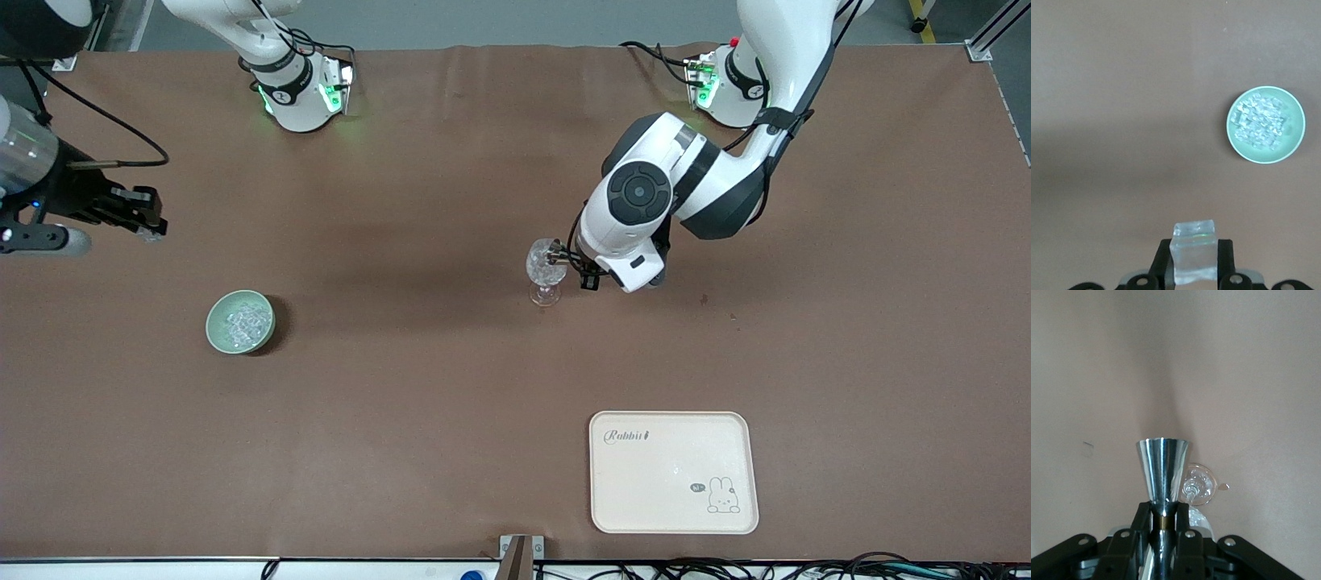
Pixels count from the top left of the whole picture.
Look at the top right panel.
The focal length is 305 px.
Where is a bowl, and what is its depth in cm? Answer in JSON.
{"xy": [1265, 125], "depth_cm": 54.7}
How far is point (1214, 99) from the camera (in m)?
0.565
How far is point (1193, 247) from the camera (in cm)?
14.0
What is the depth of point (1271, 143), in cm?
55.5
